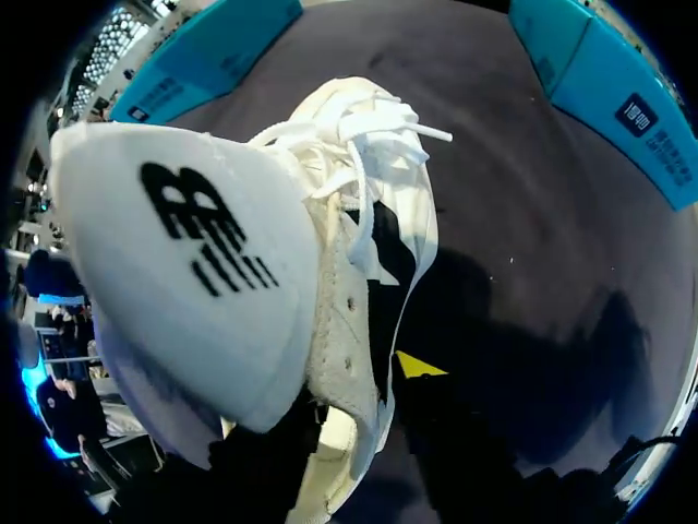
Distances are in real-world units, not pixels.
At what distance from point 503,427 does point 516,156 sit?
8.92 inches

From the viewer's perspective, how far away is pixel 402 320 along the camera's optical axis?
0.505 ft

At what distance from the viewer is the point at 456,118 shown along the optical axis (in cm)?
15.8

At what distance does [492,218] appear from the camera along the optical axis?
5.79 inches

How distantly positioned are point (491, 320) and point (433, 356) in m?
0.049

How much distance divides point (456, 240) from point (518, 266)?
5.3cm

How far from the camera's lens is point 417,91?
16.6cm

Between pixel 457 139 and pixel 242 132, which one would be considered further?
pixel 242 132

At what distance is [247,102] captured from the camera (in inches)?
8.10

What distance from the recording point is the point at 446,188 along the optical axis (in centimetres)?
15.5

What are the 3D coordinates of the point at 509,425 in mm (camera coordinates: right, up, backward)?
(121, -130, -128)

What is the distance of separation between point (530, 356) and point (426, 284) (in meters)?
0.104

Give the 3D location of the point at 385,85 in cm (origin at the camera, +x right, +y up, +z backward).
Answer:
(2.1, 17.9, -17.2)

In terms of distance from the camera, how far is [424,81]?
16.6 cm

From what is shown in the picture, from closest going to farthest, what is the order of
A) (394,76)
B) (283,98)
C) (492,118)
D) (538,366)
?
(538,366), (492,118), (394,76), (283,98)

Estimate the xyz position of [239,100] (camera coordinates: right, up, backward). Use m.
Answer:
(-0.165, 0.221, -0.209)

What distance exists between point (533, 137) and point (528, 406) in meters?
0.237

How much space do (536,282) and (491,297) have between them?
4.1 centimetres

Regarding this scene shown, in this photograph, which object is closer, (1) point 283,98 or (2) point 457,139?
(2) point 457,139

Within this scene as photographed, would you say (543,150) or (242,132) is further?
(242,132)

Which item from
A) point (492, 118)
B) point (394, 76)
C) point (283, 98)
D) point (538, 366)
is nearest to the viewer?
point (538, 366)

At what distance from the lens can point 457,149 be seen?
156 millimetres

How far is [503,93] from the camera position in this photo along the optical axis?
150 millimetres
